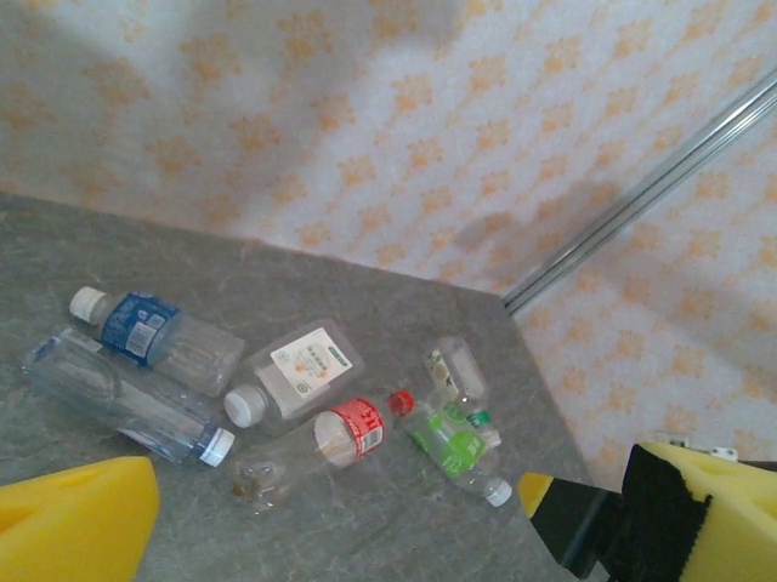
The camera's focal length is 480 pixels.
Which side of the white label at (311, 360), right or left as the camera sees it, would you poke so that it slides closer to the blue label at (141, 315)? right
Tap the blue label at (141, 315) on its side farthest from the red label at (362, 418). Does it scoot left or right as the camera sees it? right
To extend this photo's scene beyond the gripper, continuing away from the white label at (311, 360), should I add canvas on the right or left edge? right
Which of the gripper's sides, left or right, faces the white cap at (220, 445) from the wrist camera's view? left
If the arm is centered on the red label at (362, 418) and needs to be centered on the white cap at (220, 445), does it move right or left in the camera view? left
